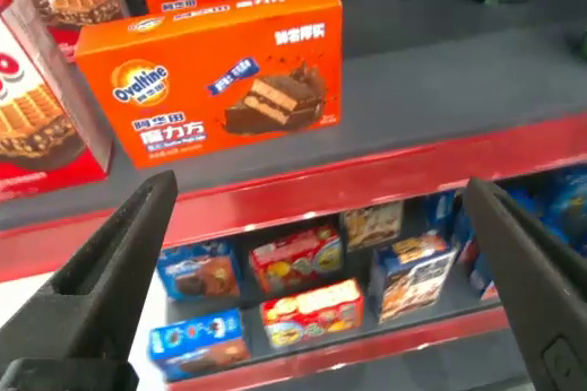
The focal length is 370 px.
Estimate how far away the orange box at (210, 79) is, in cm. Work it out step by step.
Real size ≈ 16.4 cm
Edges: (98, 99), (341, 56)
Size in pixels = √((341 - 98)² + (99 - 56)²) = 247 px
Depth = focal length · real size / size in pixels = 370 · 16.4 / 247 = 24.6 cm
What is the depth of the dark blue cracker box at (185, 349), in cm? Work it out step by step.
Real size ≈ 12.8 cm
Edges: (150, 358), (242, 335)
Size in pixels = √((242 - 150)² + (358 - 335)²) = 95 px
Depth = focal length · real size / size in pixels = 370 · 12.8 / 95 = 49.9 cm
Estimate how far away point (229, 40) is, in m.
0.23
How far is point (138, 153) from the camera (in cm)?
27.3
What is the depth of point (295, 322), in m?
0.52
